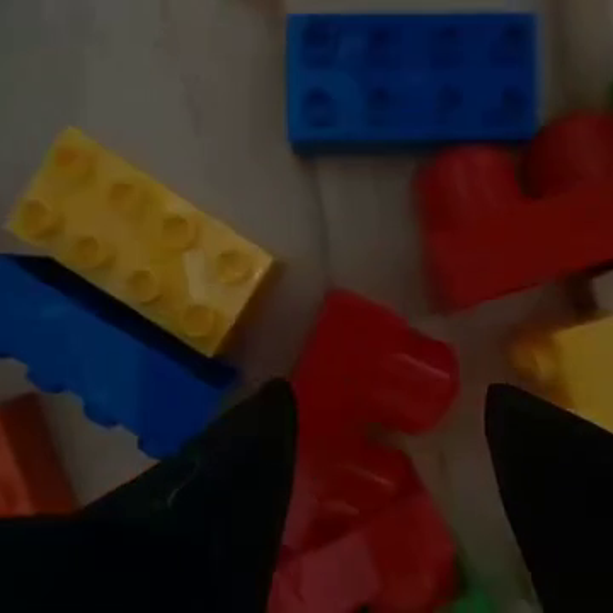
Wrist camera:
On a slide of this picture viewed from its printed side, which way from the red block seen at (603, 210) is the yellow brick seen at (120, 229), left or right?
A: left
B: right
A: left

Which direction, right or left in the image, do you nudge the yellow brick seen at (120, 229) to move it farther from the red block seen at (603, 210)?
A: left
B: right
A: left

